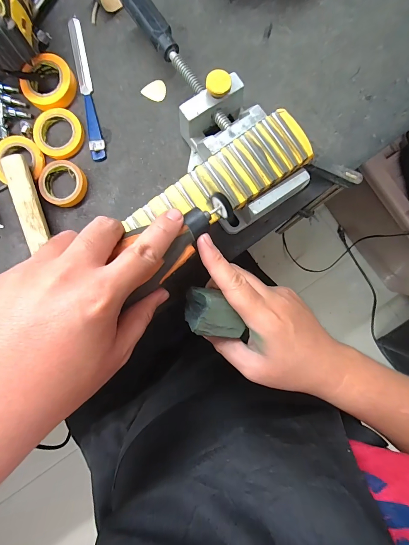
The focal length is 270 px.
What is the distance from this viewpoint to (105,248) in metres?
0.18

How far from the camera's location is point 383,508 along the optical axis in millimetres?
195

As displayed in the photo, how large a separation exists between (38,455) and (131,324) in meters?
1.58

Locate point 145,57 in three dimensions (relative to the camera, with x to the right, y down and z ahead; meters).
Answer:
(-0.071, -0.259, 0.323)

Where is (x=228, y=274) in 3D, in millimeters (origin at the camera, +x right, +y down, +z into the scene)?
(21, 2, 231)

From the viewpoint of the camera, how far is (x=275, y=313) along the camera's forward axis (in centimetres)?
23.7

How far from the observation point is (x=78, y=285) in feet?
0.52

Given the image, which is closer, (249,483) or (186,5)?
(249,483)

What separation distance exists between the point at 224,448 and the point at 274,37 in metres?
0.44

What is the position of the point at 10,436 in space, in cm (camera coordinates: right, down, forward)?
(-10.5, 8.8, 14.5)

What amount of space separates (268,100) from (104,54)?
207 mm

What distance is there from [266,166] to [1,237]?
321 mm

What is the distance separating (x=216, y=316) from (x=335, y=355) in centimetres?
12.0

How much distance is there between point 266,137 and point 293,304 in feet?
0.53

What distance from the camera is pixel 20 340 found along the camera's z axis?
0.14 meters

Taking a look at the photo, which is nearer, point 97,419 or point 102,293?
point 102,293

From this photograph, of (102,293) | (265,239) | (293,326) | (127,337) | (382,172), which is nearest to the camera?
(102,293)

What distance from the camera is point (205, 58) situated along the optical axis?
321 mm

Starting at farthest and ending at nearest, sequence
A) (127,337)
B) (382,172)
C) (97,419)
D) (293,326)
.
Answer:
(382,172), (97,419), (293,326), (127,337)

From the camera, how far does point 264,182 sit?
0.26 metres

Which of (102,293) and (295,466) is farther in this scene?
(295,466)

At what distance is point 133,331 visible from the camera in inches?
7.89

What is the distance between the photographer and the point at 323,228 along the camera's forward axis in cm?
104.9
